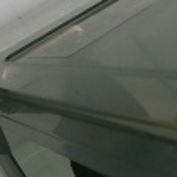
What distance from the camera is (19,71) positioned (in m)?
0.166

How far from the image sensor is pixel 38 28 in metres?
0.185

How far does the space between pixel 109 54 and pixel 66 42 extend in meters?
0.022

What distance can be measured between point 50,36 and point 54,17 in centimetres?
1.1

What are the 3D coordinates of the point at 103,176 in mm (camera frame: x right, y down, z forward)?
(3, 20, 88)

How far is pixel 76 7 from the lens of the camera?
0.644 ft

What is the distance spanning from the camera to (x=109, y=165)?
0.273 ft

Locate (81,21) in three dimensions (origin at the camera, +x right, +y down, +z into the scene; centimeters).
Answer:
(-0.4, -3.4, 19.4)

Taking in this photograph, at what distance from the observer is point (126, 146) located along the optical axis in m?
0.079

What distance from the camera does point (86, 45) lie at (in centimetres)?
19.0

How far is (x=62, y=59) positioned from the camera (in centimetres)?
18.2

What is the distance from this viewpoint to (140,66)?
19.7 centimetres

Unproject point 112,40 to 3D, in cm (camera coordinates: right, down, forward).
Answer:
(1.1, -2.4, 19.6)

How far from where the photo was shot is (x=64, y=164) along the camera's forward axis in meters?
0.172
